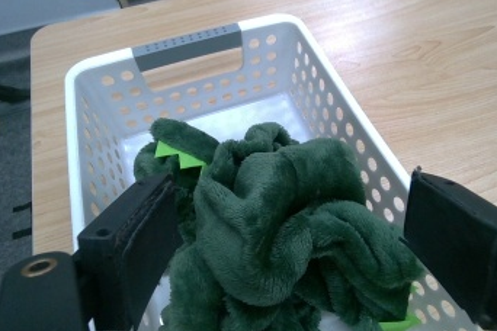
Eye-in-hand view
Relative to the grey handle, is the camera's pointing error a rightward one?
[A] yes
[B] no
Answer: A
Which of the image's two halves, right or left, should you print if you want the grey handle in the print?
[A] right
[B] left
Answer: B
